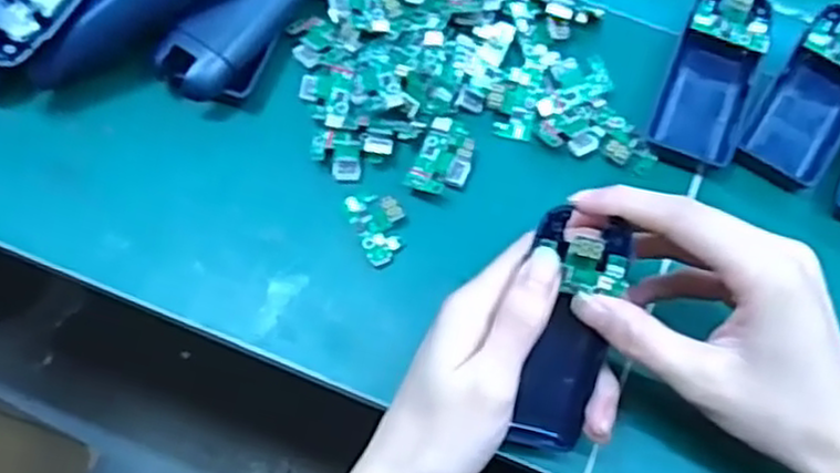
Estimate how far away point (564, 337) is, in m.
0.336
